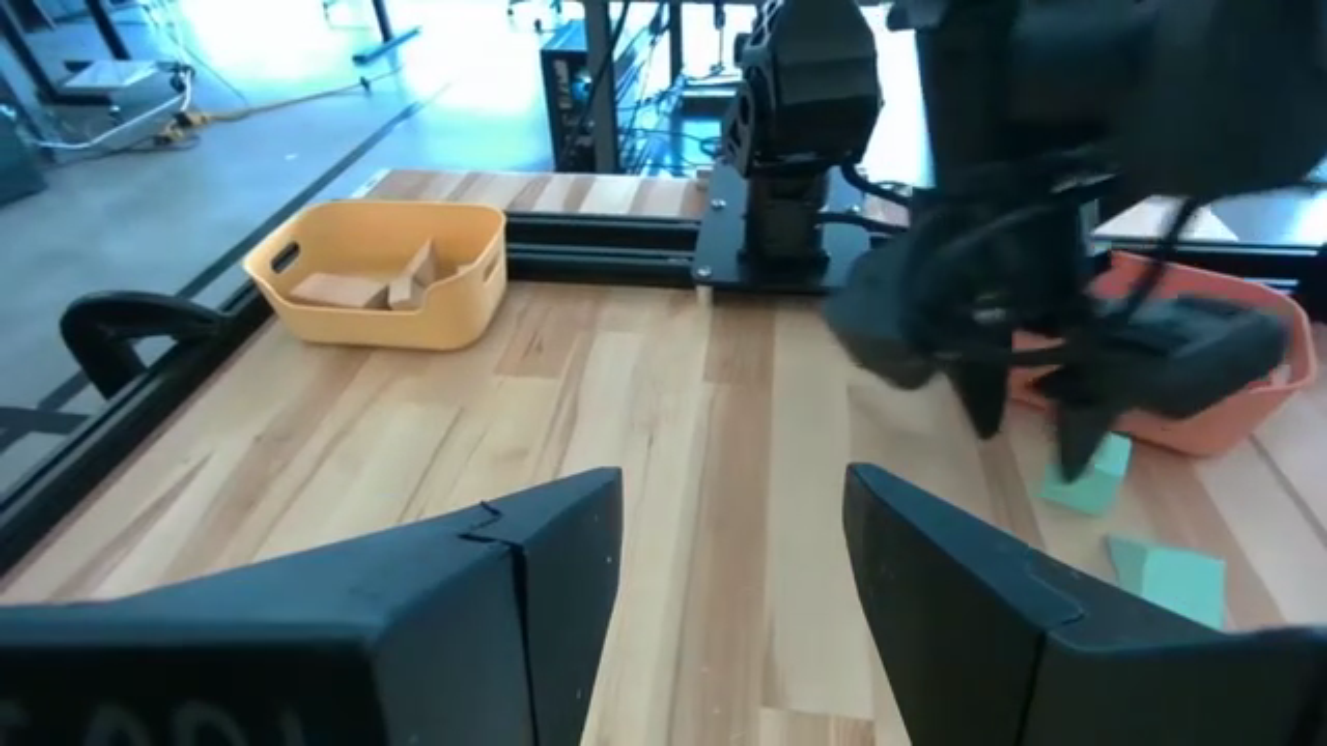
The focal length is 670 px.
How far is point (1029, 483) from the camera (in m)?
0.345
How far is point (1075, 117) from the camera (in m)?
0.200
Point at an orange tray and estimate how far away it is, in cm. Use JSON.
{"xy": [357, 237], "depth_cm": 48.7}
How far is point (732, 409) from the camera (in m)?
0.393
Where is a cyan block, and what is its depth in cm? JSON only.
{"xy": [1172, 577], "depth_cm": 28.1}
